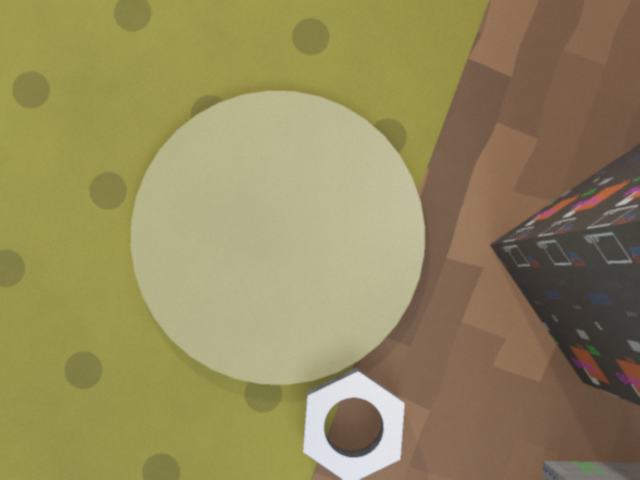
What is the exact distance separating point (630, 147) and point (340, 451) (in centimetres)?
14.6

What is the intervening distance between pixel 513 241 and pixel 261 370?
0.100m

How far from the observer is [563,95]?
403mm

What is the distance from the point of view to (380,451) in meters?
0.382

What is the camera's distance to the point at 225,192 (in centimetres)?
39.7

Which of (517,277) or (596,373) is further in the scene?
(517,277)

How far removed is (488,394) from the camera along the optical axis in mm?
400

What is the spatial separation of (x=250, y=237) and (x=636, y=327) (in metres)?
0.159

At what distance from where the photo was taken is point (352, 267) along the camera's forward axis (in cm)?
39.7

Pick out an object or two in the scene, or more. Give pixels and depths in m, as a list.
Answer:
- nut (371,453): 0.382 m

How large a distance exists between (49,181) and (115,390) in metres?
0.076

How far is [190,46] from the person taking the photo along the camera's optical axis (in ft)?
1.323

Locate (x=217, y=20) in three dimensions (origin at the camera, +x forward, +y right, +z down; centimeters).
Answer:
(40.4, -3.6, -7.7)

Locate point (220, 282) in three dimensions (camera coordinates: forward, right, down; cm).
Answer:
(39.6, -3.4, 1.5)

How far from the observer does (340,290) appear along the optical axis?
39.7 centimetres

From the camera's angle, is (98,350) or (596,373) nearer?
(596,373)

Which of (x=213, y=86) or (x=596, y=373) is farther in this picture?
(x=213, y=86)

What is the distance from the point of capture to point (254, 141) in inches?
15.66
